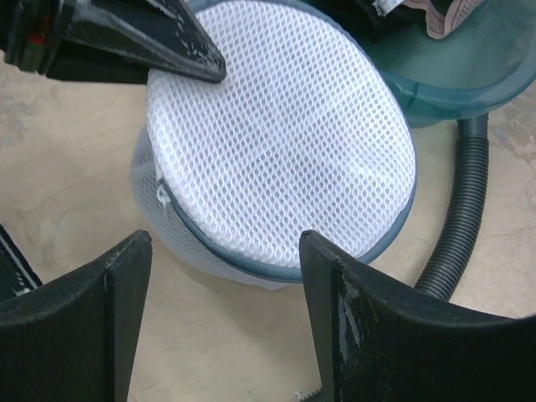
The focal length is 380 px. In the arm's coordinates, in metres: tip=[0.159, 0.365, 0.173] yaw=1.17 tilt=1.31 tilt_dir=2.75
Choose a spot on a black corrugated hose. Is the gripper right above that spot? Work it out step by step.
Black corrugated hose: at (442, 273)
Where the gripper would land: (227, 257)
Error right in the picture ≈ 0.156 m
Error up in the picture ≈ 0.014 m (measured in the arm's xy plane; from this camera angle, the point appears below the landing spot)
Picture right, in the arm's axes = (cos(yaw), sin(yaw)) = (cos(1.17), sin(1.17)) = (0.390, 0.921)
Picture up, in the arm's axes = (-sin(yaw), cos(yaw)) = (-0.921, 0.390)
Move = error right × picture right + error up × picture up = 0.156 × (0.390, 0.921) + 0.014 × (-0.921, 0.390) = (0.048, 0.149) m
Goal = tip + move = (0.159, 0.365) + (0.048, 0.149) = (0.207, 0.514) m
Length of the move = √(0.048² + 0.149²) = 0.157 m
Lined up (within 0.02 m)? 0.157 ≥ 0.02, so no
